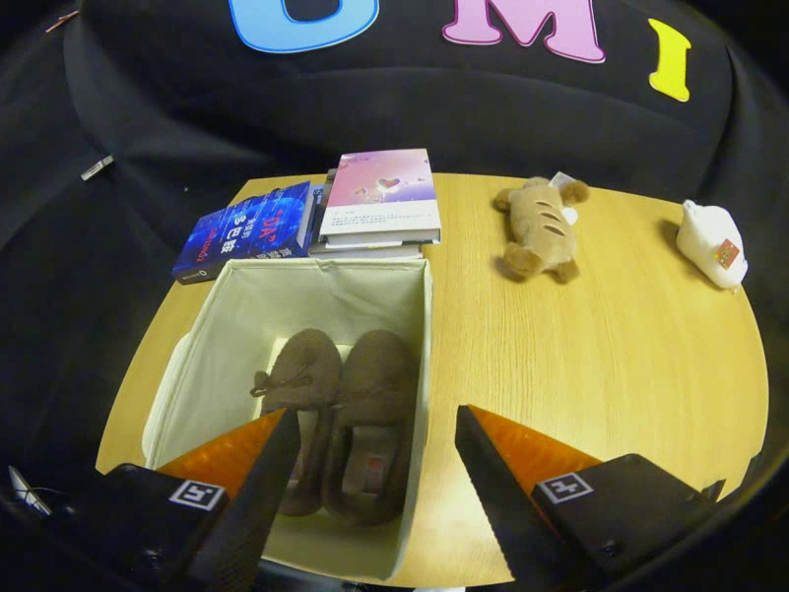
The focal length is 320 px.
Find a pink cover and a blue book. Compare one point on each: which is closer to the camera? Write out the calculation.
Pink cover: at (380, 197), depth: about 44.4 cm
Blue book: at (247, 228), depth: about 52.3 cm
Compare the depths: 44.4 < 52.3
Answer: pink cover
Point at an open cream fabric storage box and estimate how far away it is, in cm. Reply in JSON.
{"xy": [212, 356], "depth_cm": 25.8}
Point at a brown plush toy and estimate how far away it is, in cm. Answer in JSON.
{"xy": [541, 228], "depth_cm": 41.7}
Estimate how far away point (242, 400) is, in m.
0.30
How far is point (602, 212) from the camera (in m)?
0.53
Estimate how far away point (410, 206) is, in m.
0.42
